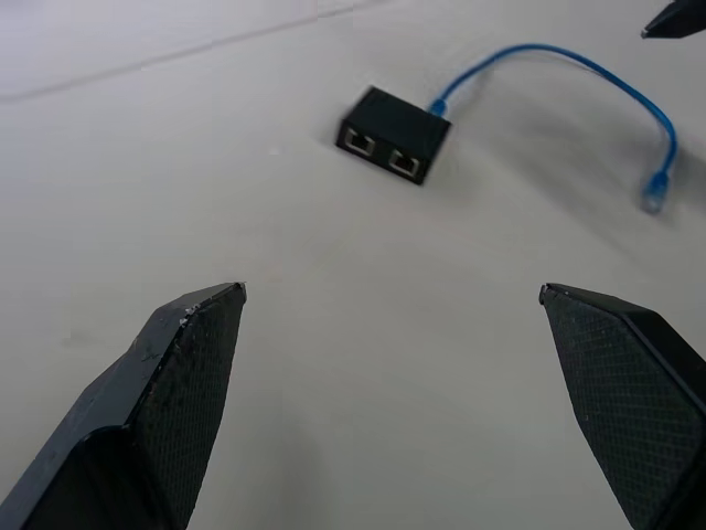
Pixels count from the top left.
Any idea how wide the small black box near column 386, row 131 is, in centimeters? 5.1 cm
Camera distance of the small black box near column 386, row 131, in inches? 9.1 in
